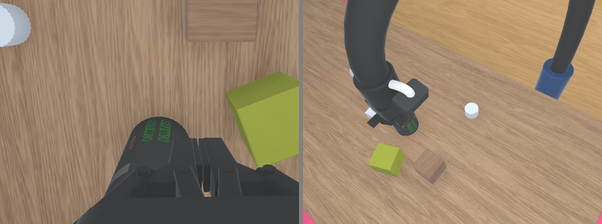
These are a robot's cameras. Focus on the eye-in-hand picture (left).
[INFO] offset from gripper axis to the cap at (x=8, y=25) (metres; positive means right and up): (-0.157, 0.062)
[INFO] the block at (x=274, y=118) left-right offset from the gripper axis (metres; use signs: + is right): 0.072
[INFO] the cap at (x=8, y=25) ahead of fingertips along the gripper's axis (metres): 0.120
